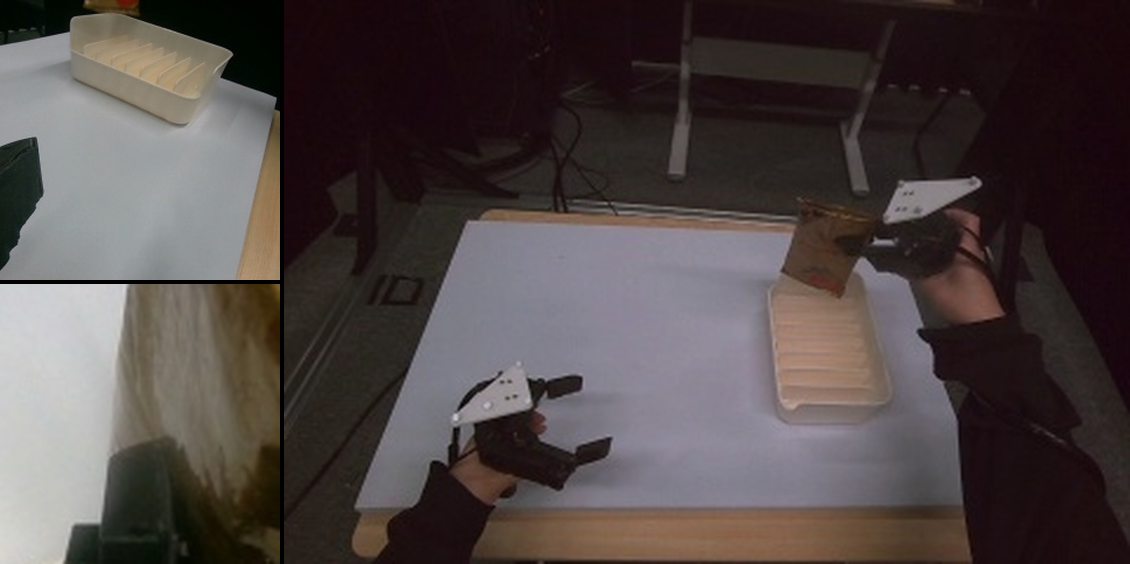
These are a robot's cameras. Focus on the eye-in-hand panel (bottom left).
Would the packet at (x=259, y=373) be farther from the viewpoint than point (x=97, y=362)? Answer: no
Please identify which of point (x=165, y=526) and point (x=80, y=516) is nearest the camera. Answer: point (x=165, y=526)
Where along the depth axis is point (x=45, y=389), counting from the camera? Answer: 40.5 cm
